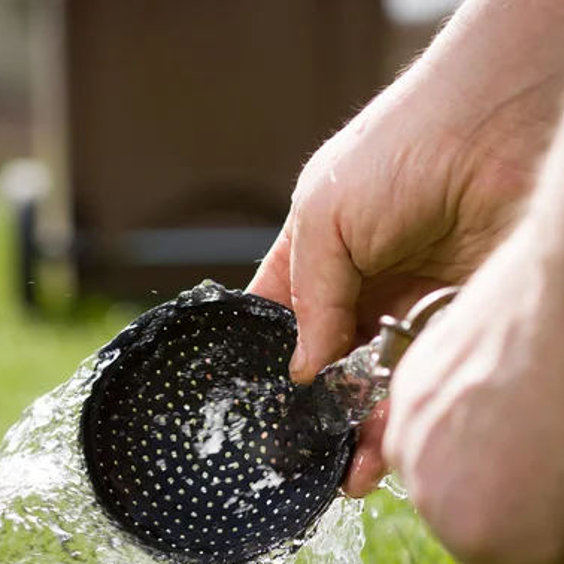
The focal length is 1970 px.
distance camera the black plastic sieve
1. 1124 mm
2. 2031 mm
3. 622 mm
3
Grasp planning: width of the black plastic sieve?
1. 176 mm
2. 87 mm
2
